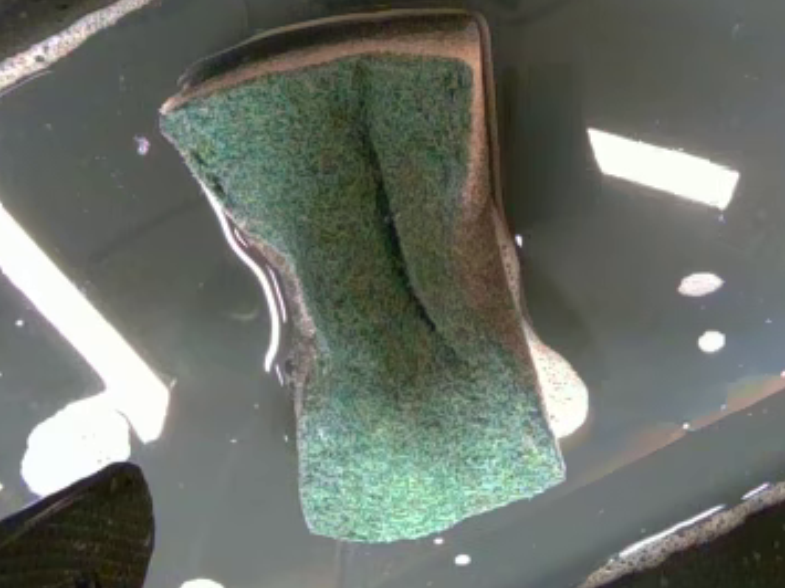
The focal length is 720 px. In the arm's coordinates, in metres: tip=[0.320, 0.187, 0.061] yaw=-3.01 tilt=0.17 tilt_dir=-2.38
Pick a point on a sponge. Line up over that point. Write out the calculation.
Sponge: pixel (388, 270)
Going straight down, the gripper lands at: (471, 383)
Gap right in the image: about -0.012 m
Gap up in the image: about 0.021 m
Image right, in the arm's axes = (cos(yaw), sin(yaw)) = (cos(-3.01), sin(-3.01)) = (-0.991, -0.131)
Image up, in the arm's axes = (-sin(yaw), cos(yaw)) = (0.131, -0.991)
Move = gap right * image right + gap up * image up = -0.012 * (-0.991, -0.131) + 0.021 * (0.131, -0.991) = (0.015, -0.019) m
Target = tip + move = (0.320, 0.187) + (0.015, -0.019) = (0.335, 0.168) m
Length of the move = sqrt(0.015^2 + (-0.019)^2) = 0.024 m
Lined up before moving (within 0.02 m)? 0.024 >= 0.02, so no
